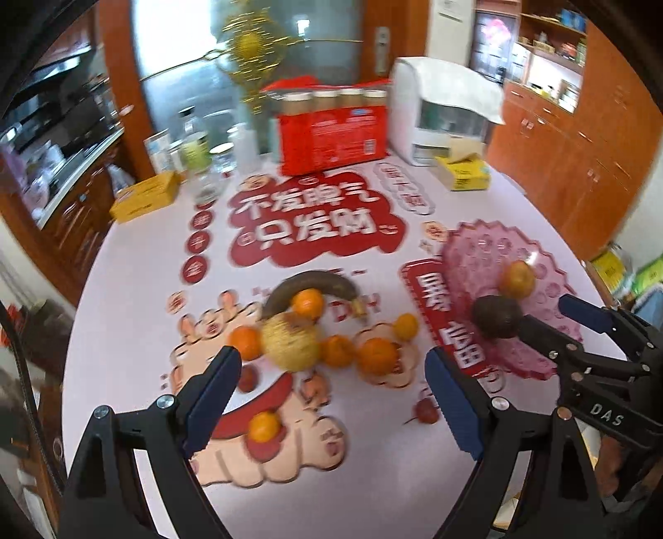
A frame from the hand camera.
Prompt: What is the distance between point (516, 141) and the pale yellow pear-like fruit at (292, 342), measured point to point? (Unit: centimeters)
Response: 232.0

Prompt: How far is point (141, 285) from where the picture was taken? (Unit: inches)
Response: 14.5

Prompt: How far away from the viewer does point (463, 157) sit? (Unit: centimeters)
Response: 51.0

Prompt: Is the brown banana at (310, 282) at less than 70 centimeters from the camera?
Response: Yes

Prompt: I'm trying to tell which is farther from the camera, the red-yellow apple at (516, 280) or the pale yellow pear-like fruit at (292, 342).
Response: red-yellow apple

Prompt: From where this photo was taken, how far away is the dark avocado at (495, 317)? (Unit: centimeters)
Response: 28.8

